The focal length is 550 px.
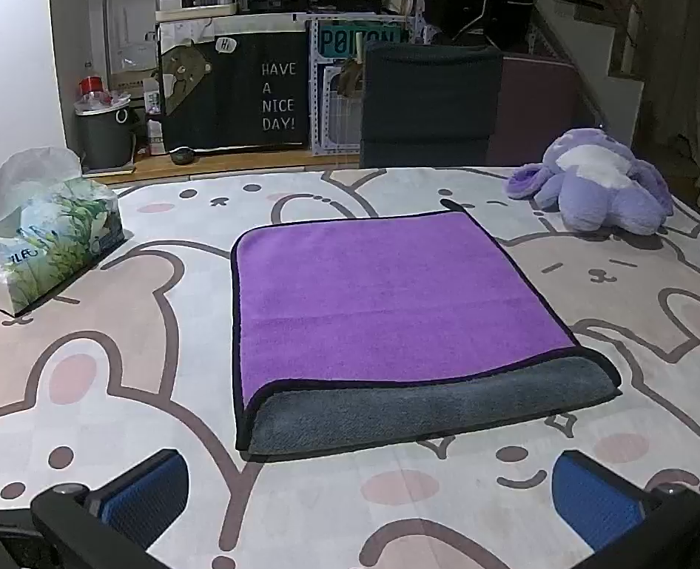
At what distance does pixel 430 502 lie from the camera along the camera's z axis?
333 mm

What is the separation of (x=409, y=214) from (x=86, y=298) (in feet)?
1.293

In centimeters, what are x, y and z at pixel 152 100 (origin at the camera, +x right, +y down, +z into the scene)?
(-87.3, -81.9, 224.5)

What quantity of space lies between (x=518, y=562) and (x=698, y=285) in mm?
456

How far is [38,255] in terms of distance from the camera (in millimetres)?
488

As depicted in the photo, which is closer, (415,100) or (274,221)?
(274,221)

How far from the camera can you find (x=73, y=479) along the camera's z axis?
0.334 meters

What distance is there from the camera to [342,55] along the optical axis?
2102mm

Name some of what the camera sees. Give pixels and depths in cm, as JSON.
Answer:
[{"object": "dark chair", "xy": [431, 105], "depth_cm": 139.1}, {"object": "tissue pack", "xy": [43, 246], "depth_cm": 49.5}, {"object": "purple plush toy", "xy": [594, 194], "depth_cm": 63.9}, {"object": "purple towel", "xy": [394, 297], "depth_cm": 52.0}]

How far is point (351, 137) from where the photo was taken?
2.291 metres

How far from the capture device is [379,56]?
1.283 m

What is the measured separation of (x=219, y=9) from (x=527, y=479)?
2150 mm

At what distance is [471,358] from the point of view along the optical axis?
451mm

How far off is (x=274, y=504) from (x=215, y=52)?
2109 millimetres

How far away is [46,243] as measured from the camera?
1.632ft

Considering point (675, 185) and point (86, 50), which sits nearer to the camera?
point (86, 50)

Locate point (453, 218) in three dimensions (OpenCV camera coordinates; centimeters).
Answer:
(12.7, -8.2, 67.2)

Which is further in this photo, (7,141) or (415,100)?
(7,141)
